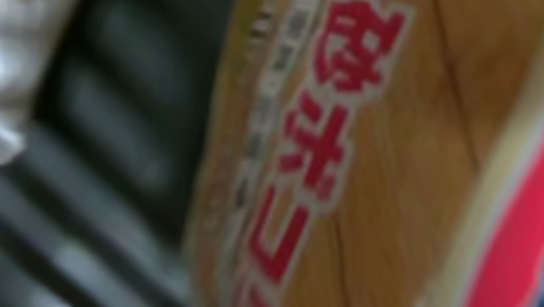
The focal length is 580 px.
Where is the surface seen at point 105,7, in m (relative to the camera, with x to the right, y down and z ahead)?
(-0.028, -0.025, 0.105)

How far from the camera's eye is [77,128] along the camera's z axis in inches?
4.46

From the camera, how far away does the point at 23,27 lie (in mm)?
95

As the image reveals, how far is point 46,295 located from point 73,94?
0.043 meters

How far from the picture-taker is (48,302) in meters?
0.126

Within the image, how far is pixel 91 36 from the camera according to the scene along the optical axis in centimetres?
10.7

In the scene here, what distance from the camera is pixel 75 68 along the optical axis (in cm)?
10.9

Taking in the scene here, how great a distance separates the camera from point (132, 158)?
113 millimetres

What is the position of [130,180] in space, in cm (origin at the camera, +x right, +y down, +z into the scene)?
(-2.6, 0.5, 11.4)

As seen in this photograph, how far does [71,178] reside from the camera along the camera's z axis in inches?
4.60

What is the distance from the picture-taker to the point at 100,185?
0.116 meters

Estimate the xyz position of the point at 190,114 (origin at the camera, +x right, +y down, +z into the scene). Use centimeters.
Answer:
(-1.4, -0.7, 10.8)

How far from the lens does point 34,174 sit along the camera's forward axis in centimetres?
11.8
